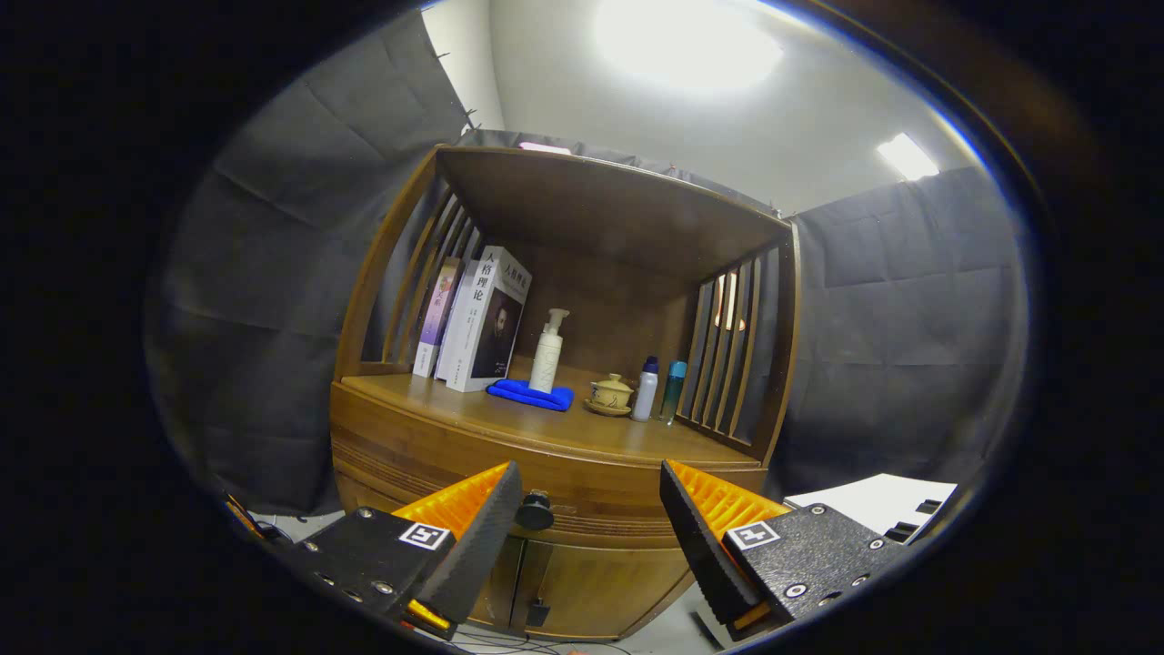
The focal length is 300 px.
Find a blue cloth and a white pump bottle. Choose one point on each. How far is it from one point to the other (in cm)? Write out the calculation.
Blue cloth: at (530, 394), depth: about 47.2 cm
White pump bottle: at (546, 353), depth: about 53.1 cm
Offset across the image: about 7.6 cm
Depth offset = 53.1 - 47.2 = 5.9 cm
Total distance = sqrt(offset across the image^2 + depth offset^2) = sqrt(7.6^2 + 5.9^2) = 9.6 cm
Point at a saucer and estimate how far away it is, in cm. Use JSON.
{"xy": [609, 410], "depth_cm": 50.2}
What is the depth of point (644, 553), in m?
0.26
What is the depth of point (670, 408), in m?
0.56
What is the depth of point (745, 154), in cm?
125.5
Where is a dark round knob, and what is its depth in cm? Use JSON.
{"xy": [535, 511], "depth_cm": 21.6}
